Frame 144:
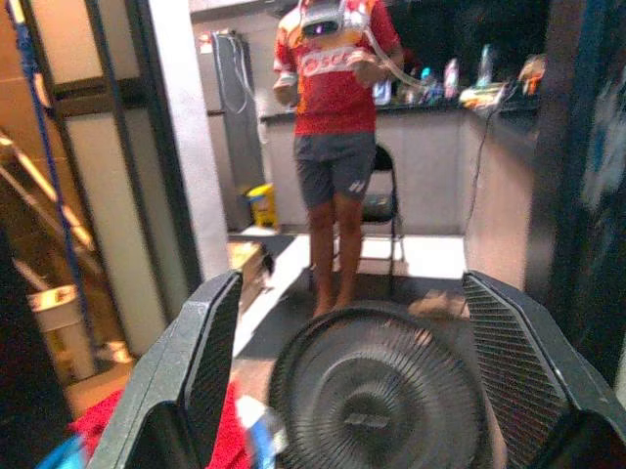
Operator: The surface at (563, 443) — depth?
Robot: about 2.8 inches
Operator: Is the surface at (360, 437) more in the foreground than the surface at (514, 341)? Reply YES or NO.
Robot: NO
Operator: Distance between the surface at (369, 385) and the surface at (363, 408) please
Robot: about 1.3 inches
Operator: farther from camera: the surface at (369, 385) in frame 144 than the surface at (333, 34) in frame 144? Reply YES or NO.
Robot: NO
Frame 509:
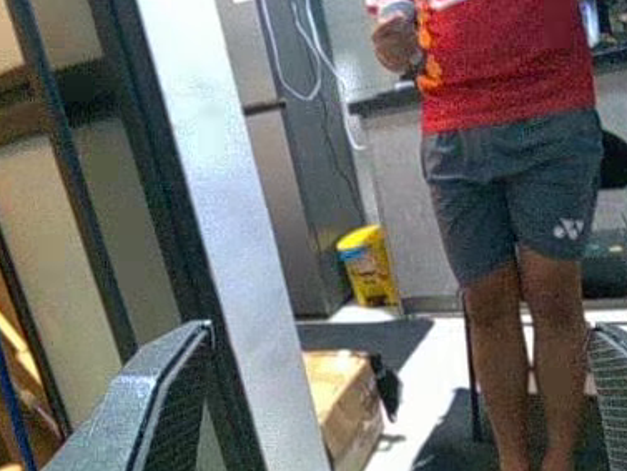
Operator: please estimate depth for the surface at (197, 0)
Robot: about 44.1 inches
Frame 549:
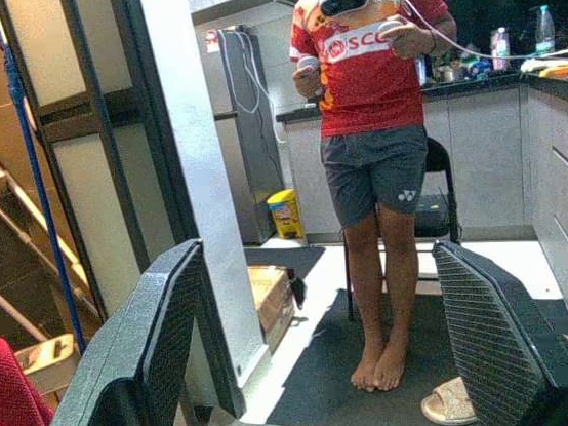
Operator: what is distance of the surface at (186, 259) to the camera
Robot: about 3.9 inches
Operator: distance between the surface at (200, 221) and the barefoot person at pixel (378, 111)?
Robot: about 23.5 inches
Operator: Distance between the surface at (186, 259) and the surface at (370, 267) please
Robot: about 50.6 inches
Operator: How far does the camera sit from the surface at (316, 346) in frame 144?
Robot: about 24.1 inches
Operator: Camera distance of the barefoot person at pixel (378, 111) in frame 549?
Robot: about 47.0 inches
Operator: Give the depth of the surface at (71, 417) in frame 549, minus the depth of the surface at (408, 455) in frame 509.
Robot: -57.6 inches
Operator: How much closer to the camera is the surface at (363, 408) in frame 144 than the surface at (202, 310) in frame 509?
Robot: 19.5 inches
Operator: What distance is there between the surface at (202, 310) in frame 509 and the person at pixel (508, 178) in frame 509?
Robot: about 22.6 inches
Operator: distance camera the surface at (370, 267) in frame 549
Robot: about 52.6 inches
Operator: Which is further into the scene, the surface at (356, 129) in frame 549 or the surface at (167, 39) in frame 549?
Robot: the surface at (356, 129) in frame 549
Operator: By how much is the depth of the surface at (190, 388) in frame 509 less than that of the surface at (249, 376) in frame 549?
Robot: 46.7 inches
